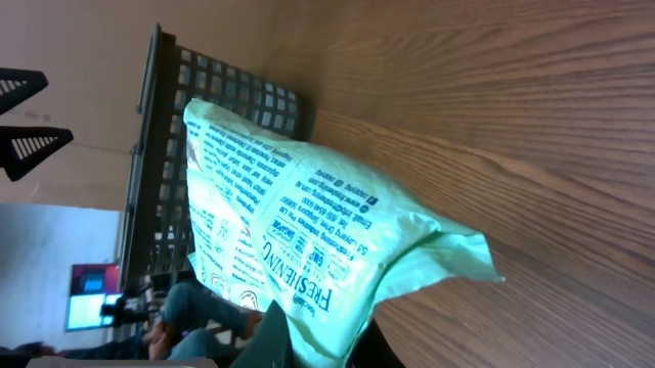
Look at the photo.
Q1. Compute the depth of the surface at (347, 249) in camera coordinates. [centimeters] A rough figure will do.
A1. 7 centimeters

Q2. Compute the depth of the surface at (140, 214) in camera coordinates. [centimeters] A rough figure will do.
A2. 49 centimeters

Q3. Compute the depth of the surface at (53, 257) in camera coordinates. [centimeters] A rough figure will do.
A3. 264 centimeters

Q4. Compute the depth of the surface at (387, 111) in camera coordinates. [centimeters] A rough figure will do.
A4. 45 centimeters

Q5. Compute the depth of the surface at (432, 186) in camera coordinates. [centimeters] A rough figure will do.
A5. 37 centimeters

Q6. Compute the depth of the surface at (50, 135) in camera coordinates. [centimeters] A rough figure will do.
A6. 40 centimeters

